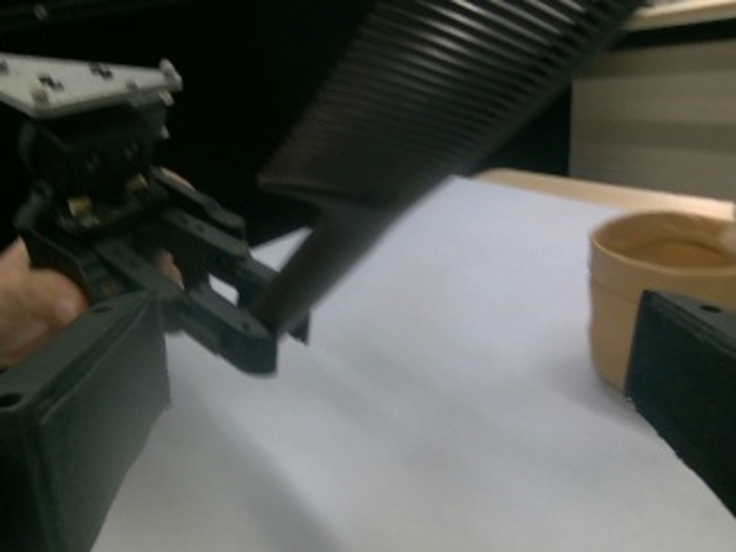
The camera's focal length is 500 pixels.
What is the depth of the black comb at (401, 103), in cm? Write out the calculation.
Actual span: about 3.9 cm
Edges: (351, 44), (459, 170)
Apparent span = sqrt((459 - 351)^2 + (170 - 44)^2) = 166 px
Distance = focal length * actual span / apparent span = 500 * 3.9 / 166 = 11.7 cm
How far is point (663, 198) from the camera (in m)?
0.495
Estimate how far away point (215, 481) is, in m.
0.260
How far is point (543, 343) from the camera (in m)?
0.304
